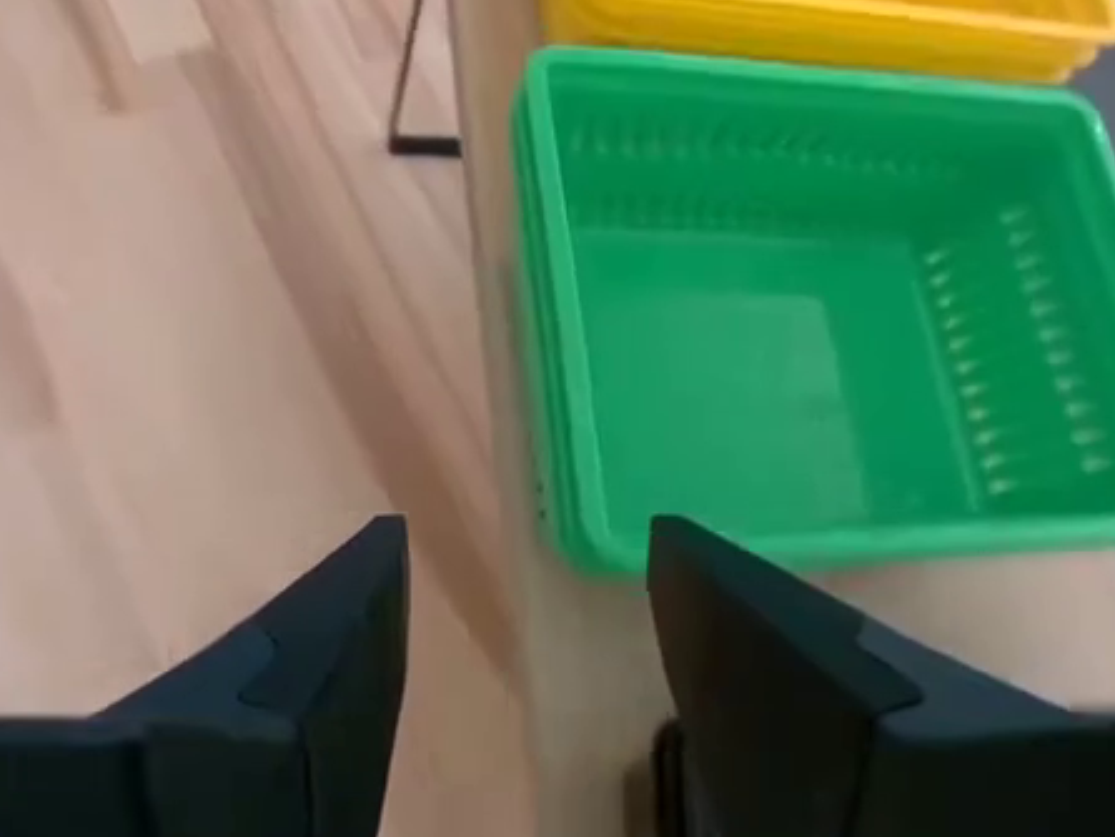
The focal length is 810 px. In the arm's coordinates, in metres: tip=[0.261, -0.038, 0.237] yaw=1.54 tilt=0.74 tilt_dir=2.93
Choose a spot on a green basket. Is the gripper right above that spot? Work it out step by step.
Green basket: pixel (860, 364)
Going straight down, the gripper lands at: (393, 664)
Error right in the picture ~ 0.131 m
Error up in the picture ~ 0.080 m
Picture right, in the arm's axes = (cos(yaw), sin(yaw)) = (cos(1.54), sin(1.54)) = (0.031, 1.000)
Picture up, in the arm's axes = (-sin(yaw), cos(yaw)) = (-1.000, 0.031)
Move = error right * picture right + error up * picture up = 0.131 * (0.031, 1.000) + 0.080 * (-1.000, 0.031) = (-0.076, 0.133) m
Target = tip + move = (0.261, -0.038) + (-0.076, 0.133) = (0.185, 0.095) m
Length of the move = sqrt((-0.076)**2 + 0.133**2) = 0.153 m
Lined up (within 0.02 m)? 0.153 >= 0.02, so no
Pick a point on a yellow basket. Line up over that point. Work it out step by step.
Yellow basket: pixel (883, 13)
Going straight down, the gripper lands at: (393, 664)
Error right in the picture ~ 0.103 m
Error up in the picture ~ 0.145 m
Picture right, in the arm's axes = (cos(yaw), sin(yaw)) = (cos(1.54), sin(1.54)) = (0.031, 1.000)
Picture up, in the arm's axes = (-sin(yaw), cos(yaw)) = (-1.000, 0.031)
Move = error right * picture right + error up * picture up = 0.103 * (0.031, 1.000) + 0.145 * (-1.000, 0.031) = (-0.142, 0.107) m
Target = tip + move = (0.261, -0.038) + (-0.142, 0.107) = (0.119, 0.069) m
Length of the move = sqrt((-0.142)**2 + 0.107**2) = 0.178 m
Already lined up (within 0.02 m)? 0.178 >= 0.02, so no
